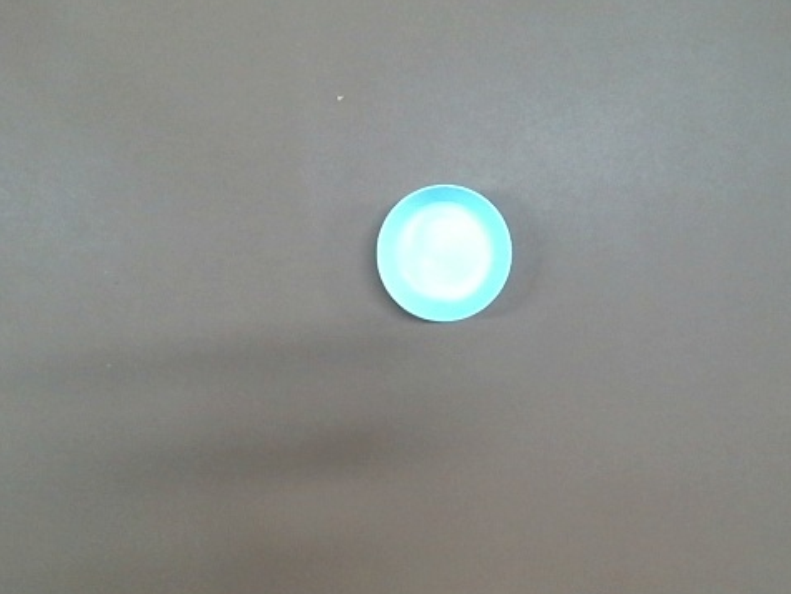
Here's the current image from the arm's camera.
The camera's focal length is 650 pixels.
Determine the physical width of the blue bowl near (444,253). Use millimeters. ~126 mm
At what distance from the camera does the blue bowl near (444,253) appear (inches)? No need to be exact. ~24 in
